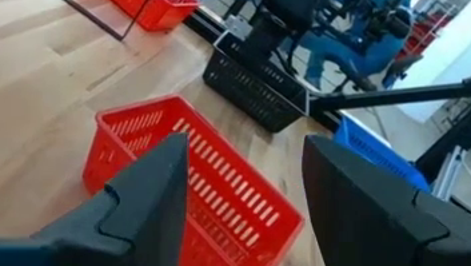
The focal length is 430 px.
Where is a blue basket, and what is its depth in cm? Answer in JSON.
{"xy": [366, 141], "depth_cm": 68.7}
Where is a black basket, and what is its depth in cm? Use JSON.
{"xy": [251, 82], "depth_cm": 59.3}
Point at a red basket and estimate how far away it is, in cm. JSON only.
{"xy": [244, 222], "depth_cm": 36.6}
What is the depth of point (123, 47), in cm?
54.0
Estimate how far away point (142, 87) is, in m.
0.487
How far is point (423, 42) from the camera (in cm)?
379.6
